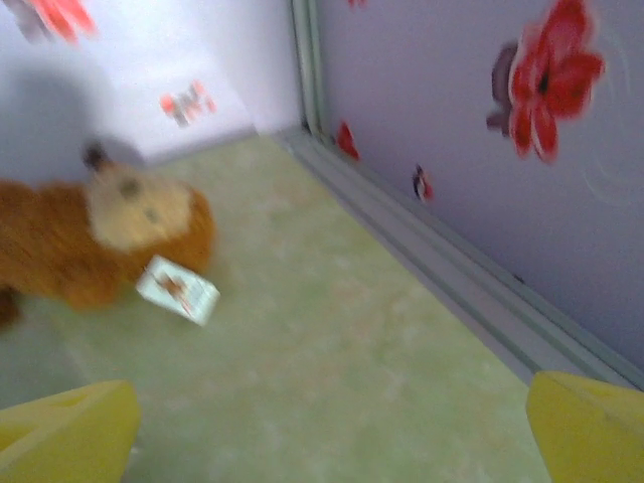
Estimate how far from the lens the spot at 290,296 is. [centimeters]
Answer: 33.2
Estimate how far from the lens the spot at 21,123 is. [centimeters]
Answer: 45.7
Estimate how far from the lens the spot at 550,191 is. [centimeters]
Answer: 31.8
Estimate how far from the lens the spot at 360,199 is. [centimeters]
Answer: 46.8
Estimate how far from the lens the spot at 401,224 is. [centimeters]
Answer: 42.8
Estimate how far from the lens the spot at 322,150 is. [centimeters]
Answer: 57.7
distance from camera to the spot at 248,371 (centimeters)?
Answer: 28.1
How far is it from the spot at 322,150 over to the spot at 248,371 (centimeters)?
Answer: 37.7
